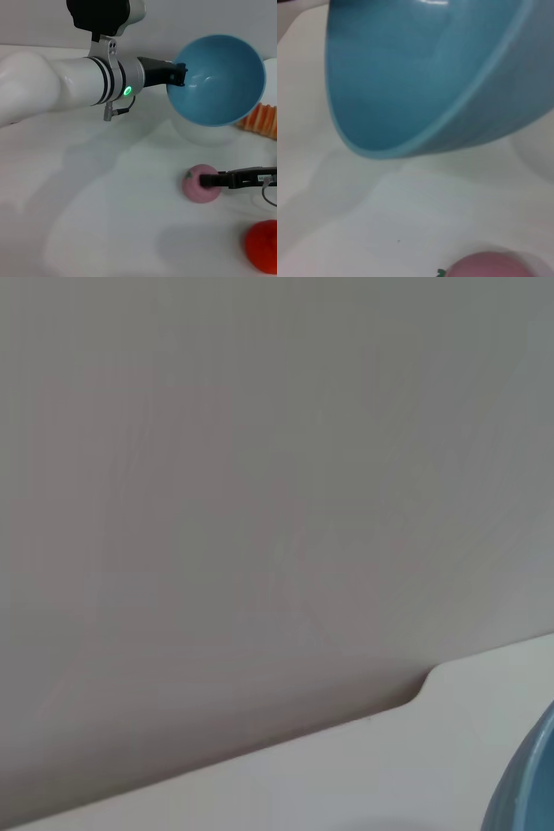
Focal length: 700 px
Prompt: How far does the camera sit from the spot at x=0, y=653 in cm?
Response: roughly 29.5 centimeters

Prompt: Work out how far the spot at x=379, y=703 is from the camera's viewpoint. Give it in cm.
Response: roughly 47.5 centimeters

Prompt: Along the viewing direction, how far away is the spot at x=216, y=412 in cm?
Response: roughly 27.9 centimeters

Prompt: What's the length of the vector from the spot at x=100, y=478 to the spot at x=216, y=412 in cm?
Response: roughly 5.2 centimeters

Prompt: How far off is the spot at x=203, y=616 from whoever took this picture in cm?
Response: roughly 34.2 centimeters

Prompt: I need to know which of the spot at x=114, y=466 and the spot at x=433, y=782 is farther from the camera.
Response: the spot at x=433, y=782

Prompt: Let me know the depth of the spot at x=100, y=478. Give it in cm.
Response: roughly 27.1 centimeters

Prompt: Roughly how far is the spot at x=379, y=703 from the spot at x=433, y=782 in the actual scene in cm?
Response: roughly 9.0 centimeters

